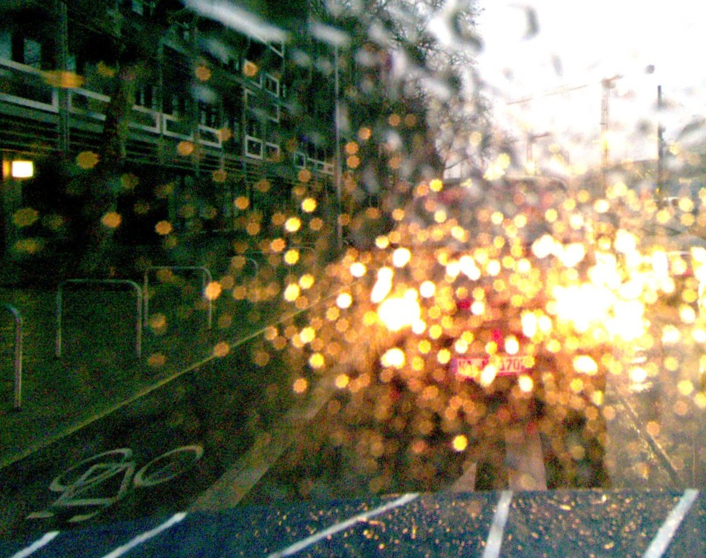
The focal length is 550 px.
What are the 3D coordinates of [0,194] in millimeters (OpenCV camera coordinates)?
(-9593, -2635, 19143)

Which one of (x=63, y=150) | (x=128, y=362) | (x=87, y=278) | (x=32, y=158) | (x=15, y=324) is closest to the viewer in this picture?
(x=128, y=362)

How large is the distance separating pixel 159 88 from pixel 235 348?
18.5m

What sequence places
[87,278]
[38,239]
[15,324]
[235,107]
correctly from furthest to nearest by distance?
[235,107] > [38,239] > [87,278] > [15,324]

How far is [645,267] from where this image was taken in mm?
8799

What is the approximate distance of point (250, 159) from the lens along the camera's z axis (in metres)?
31.2

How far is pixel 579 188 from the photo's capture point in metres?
58.6

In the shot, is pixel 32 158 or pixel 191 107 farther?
pixel 191 107

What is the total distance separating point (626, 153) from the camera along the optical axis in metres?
37.5

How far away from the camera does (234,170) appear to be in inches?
1155

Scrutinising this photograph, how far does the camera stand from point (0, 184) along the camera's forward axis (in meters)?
19.1

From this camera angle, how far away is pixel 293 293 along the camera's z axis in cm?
1263

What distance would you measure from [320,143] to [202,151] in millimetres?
22123

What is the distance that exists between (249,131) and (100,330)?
27.0 metres

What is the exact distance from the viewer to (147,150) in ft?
74.1

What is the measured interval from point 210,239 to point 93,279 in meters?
17.3

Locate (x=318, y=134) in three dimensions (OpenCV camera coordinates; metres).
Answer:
(-2.12, -10.92, 42.42)

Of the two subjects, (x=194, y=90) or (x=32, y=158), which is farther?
(x=194, y=90)

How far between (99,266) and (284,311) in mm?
4707

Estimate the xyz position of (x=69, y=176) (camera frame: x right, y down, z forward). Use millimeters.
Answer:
(-10730, -4318, 25825)

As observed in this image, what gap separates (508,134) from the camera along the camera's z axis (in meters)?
58.6

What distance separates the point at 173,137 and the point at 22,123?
5989mm

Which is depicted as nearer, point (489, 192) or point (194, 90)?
point (489, 192)
